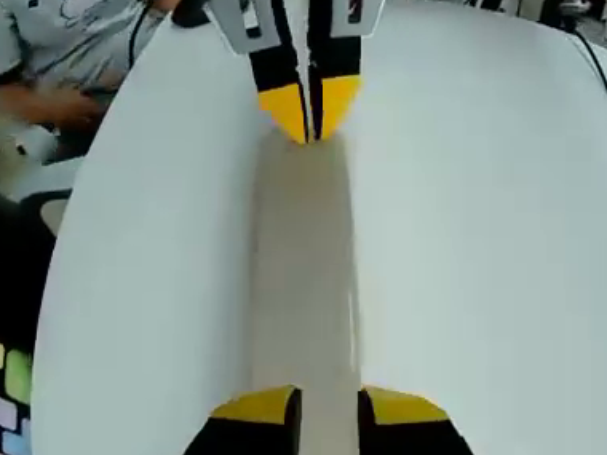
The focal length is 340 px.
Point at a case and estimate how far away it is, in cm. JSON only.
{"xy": [304, 334], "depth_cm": 17.3}
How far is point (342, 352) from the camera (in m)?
0.17
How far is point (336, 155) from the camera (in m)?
0.22
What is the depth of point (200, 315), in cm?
17.8
